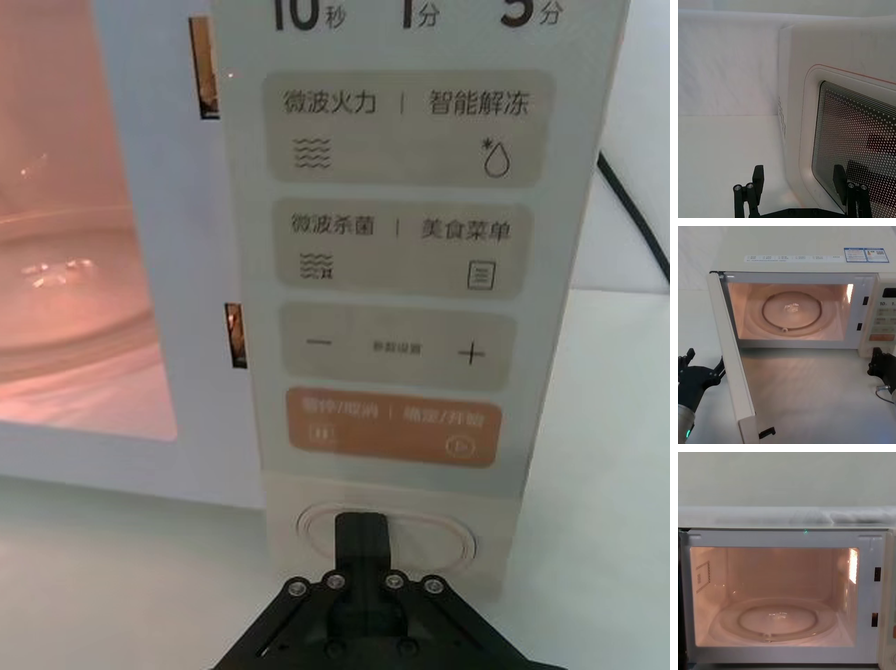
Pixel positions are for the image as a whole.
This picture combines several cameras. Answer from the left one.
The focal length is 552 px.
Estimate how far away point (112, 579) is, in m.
0.22
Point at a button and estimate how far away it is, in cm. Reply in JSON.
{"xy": [429, 542], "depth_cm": 17.9}
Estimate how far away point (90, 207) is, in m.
0.46
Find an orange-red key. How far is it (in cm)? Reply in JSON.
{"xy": [392, 429], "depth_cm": 15.7}
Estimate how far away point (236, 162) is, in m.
0.13
